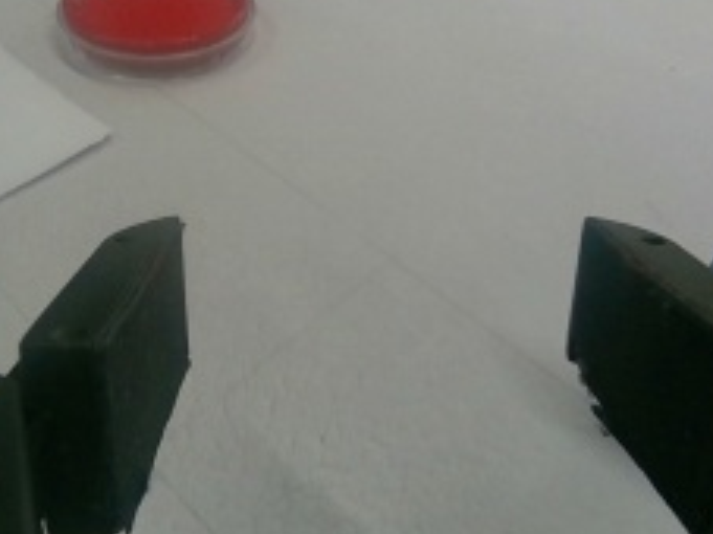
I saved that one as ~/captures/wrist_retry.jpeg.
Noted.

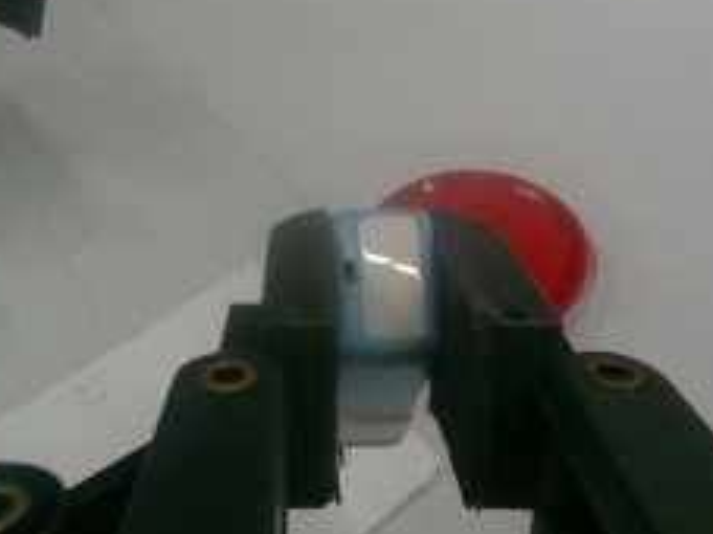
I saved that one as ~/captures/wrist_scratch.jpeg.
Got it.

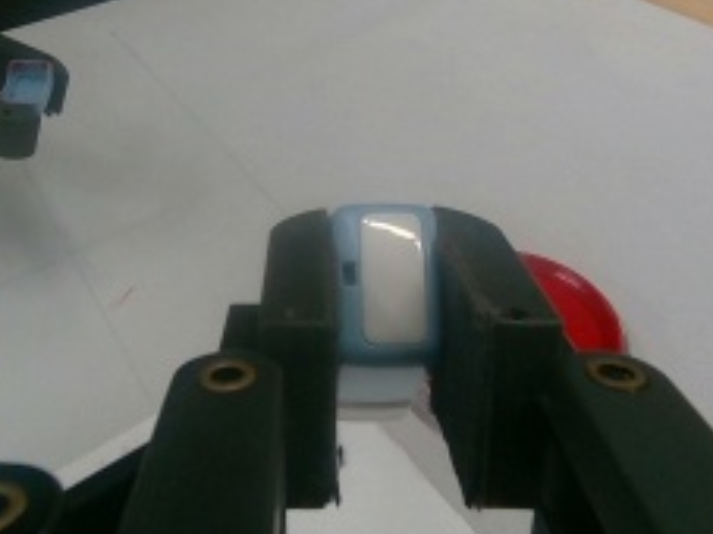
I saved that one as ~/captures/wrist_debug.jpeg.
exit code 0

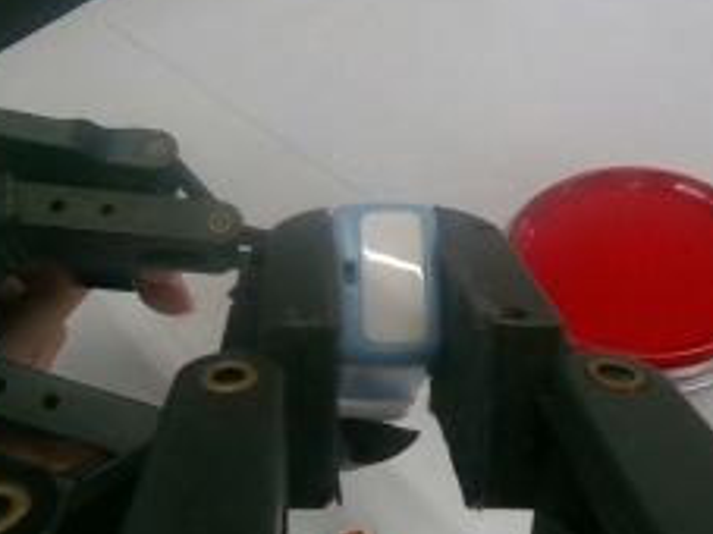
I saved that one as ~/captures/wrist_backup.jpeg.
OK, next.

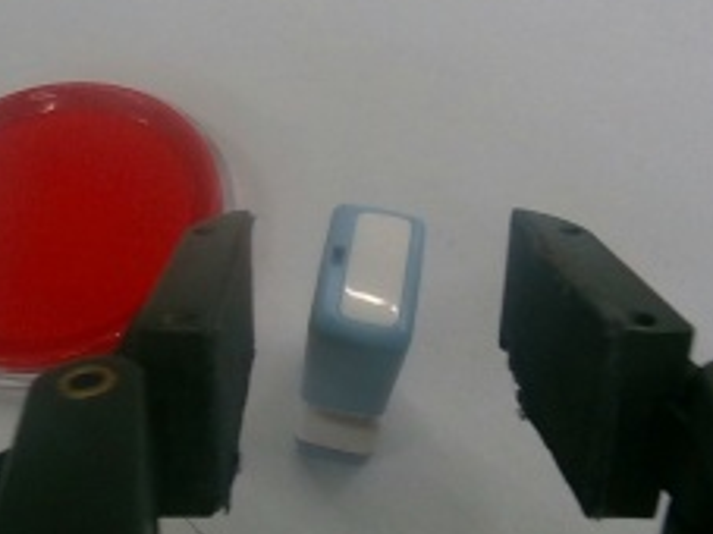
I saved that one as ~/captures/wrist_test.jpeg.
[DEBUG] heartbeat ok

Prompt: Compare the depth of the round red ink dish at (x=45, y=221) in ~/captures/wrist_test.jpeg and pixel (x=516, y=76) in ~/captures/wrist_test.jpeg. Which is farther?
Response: Pixel (x=516, y=76) in ~/captures/wrist_test.jpeg

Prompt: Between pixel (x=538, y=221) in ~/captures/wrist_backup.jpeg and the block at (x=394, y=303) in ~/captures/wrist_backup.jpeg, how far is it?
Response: 15.2 centimetres

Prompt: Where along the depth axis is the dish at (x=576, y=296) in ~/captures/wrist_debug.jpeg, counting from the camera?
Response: 25.7 centimetres

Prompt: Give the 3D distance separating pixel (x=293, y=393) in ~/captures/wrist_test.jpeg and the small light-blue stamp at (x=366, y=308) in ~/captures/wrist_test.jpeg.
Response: 4.9 centimetres

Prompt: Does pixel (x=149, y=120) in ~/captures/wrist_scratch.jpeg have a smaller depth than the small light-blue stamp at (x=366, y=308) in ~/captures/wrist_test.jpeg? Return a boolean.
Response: False

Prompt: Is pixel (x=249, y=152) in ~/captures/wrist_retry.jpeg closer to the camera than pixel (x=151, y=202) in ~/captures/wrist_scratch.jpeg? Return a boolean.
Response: True

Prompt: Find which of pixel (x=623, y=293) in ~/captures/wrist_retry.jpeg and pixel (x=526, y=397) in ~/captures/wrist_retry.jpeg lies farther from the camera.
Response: Pixel (x=526, y=397) in ~/captures/wrist_retry.jpeg

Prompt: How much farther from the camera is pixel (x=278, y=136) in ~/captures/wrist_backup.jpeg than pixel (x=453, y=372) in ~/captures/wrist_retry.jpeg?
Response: 12.6 centimetres

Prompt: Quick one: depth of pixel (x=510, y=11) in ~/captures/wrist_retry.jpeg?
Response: 32.5 centimetres

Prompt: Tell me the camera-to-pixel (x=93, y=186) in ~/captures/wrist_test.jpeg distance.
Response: 15.6 centimetres

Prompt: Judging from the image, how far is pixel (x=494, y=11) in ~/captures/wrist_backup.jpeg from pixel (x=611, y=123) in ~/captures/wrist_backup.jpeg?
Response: 10.1 centimetres

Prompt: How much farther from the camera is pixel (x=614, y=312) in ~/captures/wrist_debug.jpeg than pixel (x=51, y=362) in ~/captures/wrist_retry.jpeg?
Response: 18.2 centimetres

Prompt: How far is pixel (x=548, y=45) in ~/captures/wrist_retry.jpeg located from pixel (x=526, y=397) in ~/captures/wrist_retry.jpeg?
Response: 18.6 centimetres

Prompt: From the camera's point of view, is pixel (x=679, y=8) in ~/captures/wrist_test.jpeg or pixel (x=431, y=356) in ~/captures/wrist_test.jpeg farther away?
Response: Pixel (x=679, y=8) in ~/captures/wrist_test.jpeg

